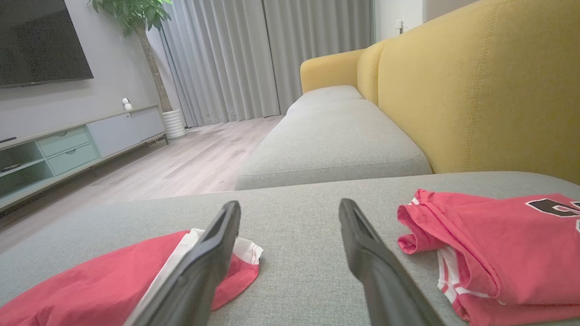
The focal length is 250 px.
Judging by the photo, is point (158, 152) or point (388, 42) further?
point (158, 152)

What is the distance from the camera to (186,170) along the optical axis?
1.977 meters

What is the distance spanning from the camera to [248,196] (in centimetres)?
47.8

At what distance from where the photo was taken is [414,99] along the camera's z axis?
0.826m

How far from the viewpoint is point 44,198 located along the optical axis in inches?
75.48

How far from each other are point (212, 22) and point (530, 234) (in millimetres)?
4136

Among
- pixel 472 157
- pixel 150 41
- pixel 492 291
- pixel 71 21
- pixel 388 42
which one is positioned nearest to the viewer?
pixel 492 291

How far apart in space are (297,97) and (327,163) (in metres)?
3.240

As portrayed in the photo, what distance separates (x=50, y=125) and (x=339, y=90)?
8.524ft

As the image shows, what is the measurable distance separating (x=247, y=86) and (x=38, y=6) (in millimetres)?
2318

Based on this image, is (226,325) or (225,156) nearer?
(226,325)

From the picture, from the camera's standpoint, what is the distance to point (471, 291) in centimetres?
19.1

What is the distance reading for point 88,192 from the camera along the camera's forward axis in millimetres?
1843

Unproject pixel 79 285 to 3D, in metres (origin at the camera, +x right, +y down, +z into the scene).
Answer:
(-0.194, 0.112, 0.207)

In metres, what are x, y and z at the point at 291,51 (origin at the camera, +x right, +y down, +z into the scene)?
(0.022, -1.543, 3.581)

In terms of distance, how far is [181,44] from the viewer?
12.244ft

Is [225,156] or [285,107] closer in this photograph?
[225,156]

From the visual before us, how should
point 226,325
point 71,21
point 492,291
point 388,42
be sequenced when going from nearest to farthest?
1. point 492,291
2. point 226,325
3. point 388,42
4. point 71,21

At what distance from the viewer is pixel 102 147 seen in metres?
2.183

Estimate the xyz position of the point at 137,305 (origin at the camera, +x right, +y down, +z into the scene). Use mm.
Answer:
(-120, 111, 178)

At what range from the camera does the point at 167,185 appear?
1705 mm

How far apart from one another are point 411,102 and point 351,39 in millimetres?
2973

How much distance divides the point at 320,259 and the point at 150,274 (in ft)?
0.564
